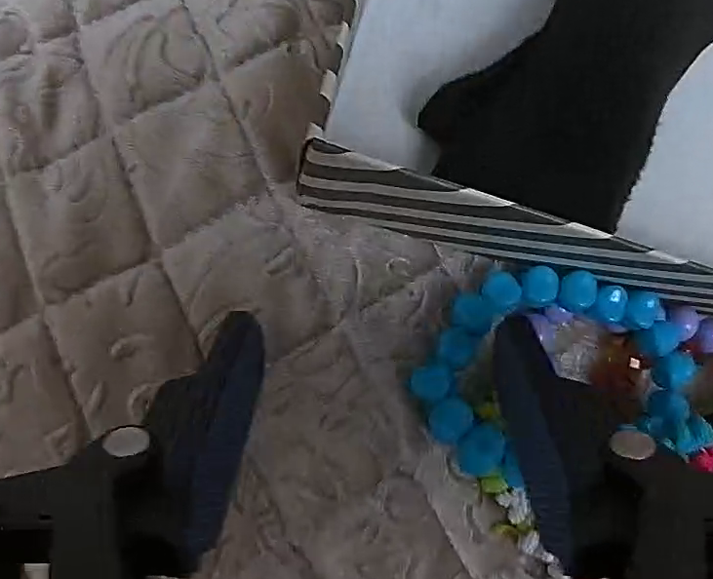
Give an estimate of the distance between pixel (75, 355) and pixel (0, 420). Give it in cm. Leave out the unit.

2.4

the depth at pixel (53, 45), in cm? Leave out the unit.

13.7

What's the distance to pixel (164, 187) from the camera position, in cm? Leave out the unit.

13.6

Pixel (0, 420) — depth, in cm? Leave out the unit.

11.6

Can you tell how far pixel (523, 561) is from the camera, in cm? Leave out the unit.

13.0

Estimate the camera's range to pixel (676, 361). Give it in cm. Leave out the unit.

13.2

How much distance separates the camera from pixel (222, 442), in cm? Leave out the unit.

9.3

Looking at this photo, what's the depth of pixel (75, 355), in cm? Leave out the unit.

12.4

